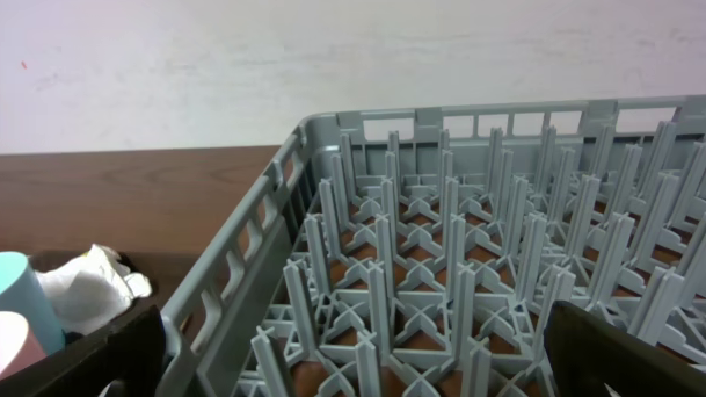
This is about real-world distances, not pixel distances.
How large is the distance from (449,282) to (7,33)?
0.808 m

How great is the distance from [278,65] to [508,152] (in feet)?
1.267

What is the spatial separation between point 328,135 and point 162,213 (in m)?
0.241

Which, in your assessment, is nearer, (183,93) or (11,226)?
(11,226)

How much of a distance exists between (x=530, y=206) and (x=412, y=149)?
15.1 centimetres

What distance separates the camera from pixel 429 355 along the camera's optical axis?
0.840 feet

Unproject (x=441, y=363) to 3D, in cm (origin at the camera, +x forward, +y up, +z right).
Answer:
(25.5, -11.2, 6.0)

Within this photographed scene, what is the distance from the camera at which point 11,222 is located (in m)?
0.511

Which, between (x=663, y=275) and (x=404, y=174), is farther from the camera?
(x=404, y=174)

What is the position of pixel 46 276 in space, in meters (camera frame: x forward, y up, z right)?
(0.351, -0.074, -0.288)

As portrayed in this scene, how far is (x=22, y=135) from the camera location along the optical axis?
0.729m

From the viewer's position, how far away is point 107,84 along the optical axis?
0.643 m

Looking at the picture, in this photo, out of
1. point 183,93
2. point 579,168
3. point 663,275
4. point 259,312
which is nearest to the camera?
point 663,275

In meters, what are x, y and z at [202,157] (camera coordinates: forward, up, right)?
(0.637, 0.070, -0.255)

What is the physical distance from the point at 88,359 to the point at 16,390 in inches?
0.41

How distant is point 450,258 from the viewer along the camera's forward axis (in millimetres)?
275

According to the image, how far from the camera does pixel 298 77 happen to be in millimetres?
583

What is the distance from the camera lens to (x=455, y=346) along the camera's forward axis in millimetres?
251

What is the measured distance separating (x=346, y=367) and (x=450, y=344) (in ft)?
0.245

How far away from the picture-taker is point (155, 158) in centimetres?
65.9

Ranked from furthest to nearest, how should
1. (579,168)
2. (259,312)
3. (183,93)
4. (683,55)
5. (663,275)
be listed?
(183,93)
(683,55)
(579,168)
(259,312)
(663,275)

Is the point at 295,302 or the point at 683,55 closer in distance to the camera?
the point at 295,302

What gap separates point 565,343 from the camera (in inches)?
3.32
